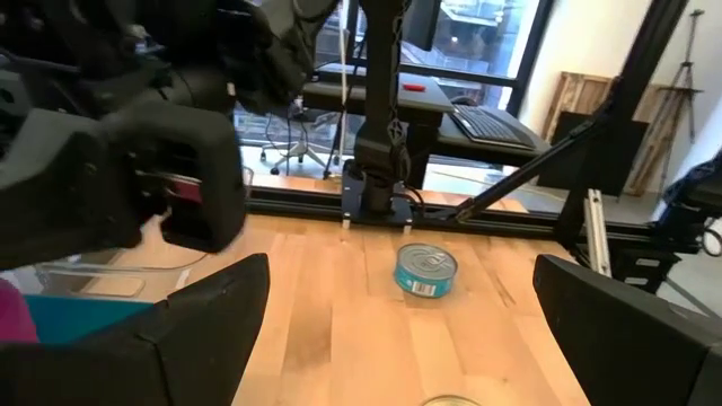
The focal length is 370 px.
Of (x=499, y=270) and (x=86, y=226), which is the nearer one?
(x=86, y=226)

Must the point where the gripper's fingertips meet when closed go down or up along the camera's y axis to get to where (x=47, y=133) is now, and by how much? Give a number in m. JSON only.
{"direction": "up", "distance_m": 0.050}

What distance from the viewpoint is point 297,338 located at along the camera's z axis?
0.407 meters

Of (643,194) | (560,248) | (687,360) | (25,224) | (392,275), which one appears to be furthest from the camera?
(643,194)

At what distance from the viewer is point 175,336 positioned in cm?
6.4

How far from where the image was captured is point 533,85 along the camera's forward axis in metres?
3.587

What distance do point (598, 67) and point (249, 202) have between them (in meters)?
3.890

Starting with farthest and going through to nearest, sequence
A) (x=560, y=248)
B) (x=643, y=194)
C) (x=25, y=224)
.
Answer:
(x=643, y=194) → (x=560, y=248) → (x=25, y=224)

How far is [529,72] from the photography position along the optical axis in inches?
139.18

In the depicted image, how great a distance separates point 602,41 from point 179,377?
425.9 centimetres

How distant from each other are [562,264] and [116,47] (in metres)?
0.209

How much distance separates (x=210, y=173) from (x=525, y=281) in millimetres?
542

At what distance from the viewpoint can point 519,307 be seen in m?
0.511

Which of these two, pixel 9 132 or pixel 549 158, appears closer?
pixel 9 132

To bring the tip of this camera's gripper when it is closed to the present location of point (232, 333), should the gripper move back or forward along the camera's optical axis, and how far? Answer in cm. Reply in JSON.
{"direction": "back", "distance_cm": 2.5}

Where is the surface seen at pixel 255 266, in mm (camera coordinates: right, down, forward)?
(-29, 16, 96)

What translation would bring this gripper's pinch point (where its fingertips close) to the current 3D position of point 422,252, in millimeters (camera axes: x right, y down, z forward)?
(77, 49, 438)

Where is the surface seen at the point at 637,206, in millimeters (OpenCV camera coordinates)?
(2644, 6, 3489)

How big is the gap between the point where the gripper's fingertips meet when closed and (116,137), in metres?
0.144

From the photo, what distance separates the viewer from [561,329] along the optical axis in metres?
0.093

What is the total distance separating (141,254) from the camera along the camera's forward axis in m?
0.500

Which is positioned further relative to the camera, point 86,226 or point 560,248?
point 560,248

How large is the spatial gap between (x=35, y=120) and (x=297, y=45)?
16.0 cm

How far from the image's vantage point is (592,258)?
63.4 centimetres

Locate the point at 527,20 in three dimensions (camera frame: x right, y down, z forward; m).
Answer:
(1.511, -1.719, 3.350)

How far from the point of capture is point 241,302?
0.088m

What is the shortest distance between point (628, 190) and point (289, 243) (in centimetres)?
439.4
